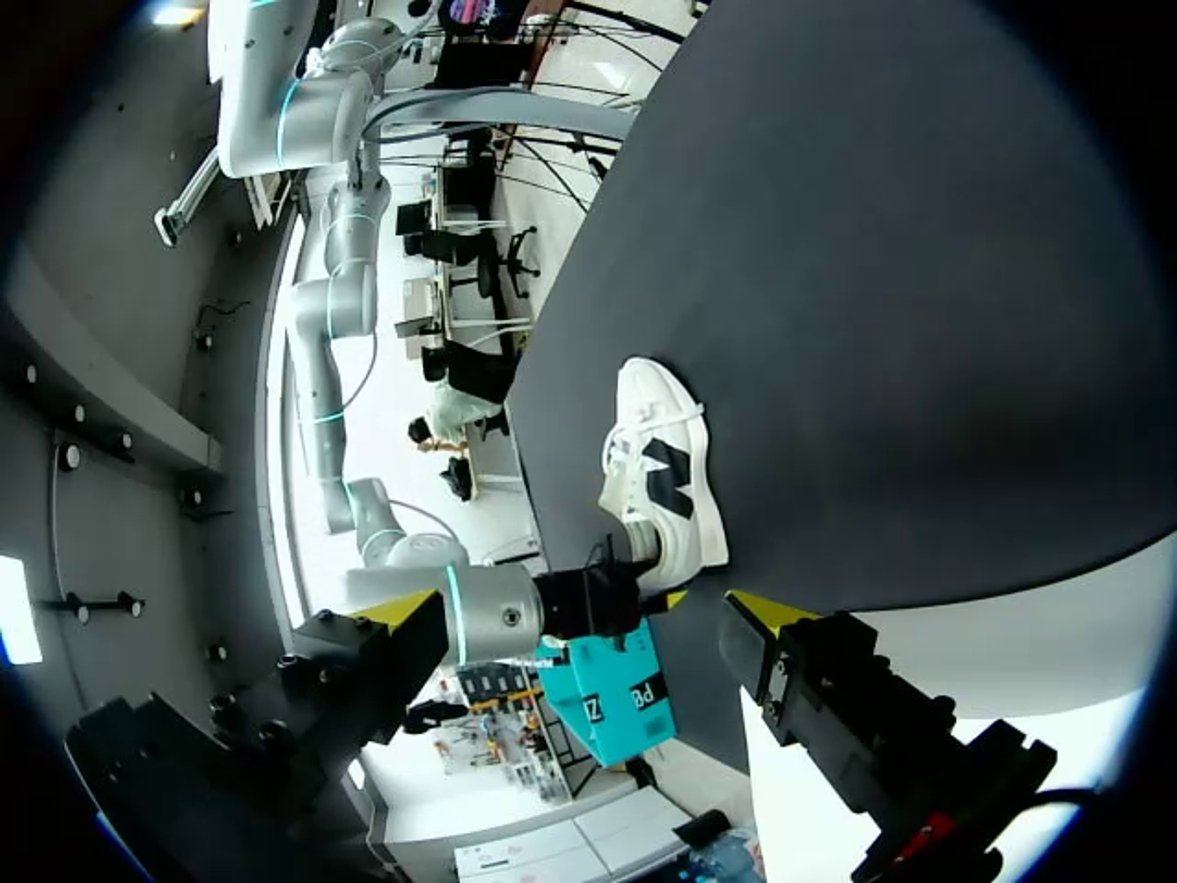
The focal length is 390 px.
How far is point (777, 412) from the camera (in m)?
0.345
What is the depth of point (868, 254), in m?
0.215
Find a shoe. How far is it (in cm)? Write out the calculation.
Location: (655, 492)
Opposite edges: (634, 357), (673, 586)
Span in the image = √((673 − 634)² + (586 − 357)²) = 232 px
Physical span ≈ 28.5 cm
Distance = focal length × physical span ÷ span in the image = 390 × 28.5 ÷ 232 = 47.9 cm
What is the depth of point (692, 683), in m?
0.540
